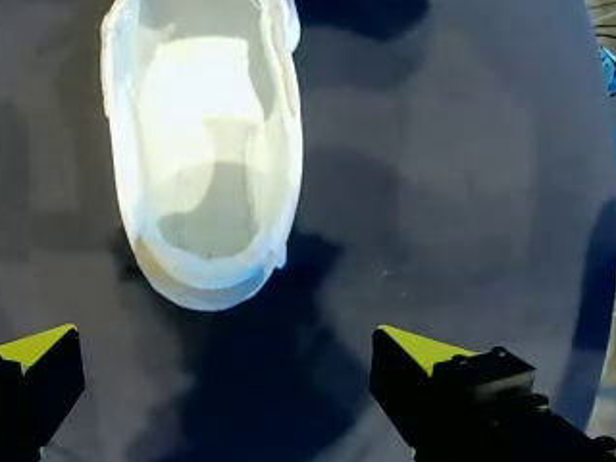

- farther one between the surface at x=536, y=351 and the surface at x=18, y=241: the surface at x=536, y=351
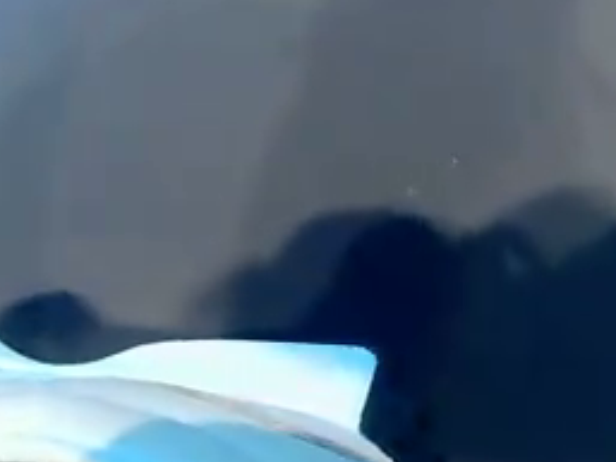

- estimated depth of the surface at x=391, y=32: 225 mm
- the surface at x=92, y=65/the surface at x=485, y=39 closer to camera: the surface at x=485, y=39
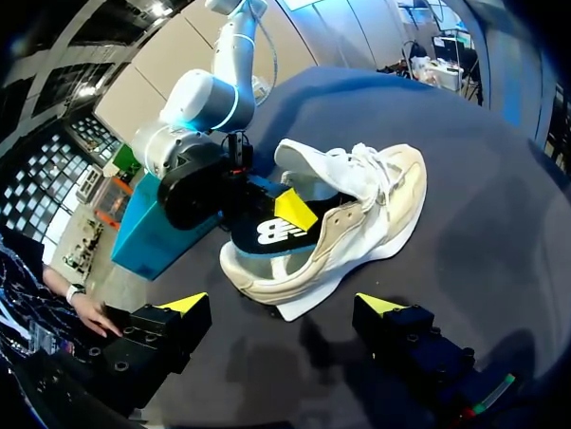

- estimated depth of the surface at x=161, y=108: 1776 mm
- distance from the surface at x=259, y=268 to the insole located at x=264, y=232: 40 mm
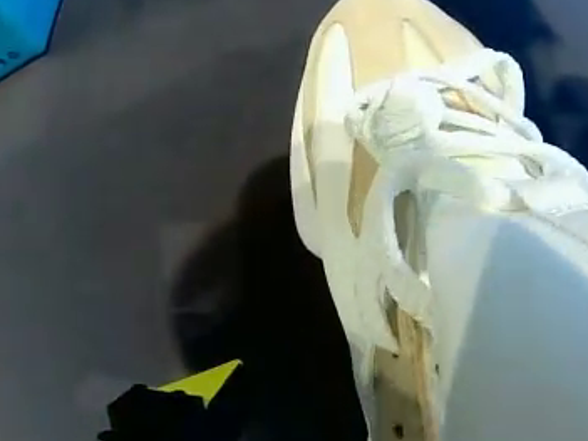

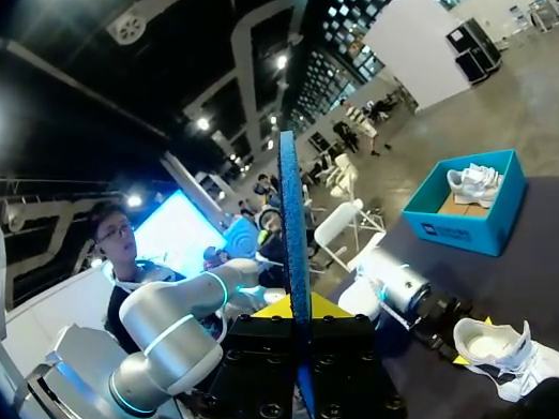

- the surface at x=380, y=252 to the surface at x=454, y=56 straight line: 5727 mm
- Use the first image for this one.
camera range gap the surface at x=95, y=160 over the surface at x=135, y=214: 84 mm
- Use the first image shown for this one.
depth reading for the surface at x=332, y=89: 269 mm
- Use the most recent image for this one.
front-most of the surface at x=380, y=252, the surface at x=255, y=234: the surface at x=380, y=252
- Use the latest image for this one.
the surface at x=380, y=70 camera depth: 5376 mm
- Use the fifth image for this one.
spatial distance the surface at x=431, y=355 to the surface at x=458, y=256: 311 mm
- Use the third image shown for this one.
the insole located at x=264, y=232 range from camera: 176 mm
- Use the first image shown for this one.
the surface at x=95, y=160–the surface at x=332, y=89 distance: 168 mm
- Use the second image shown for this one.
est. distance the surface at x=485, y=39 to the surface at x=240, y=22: 118 mm
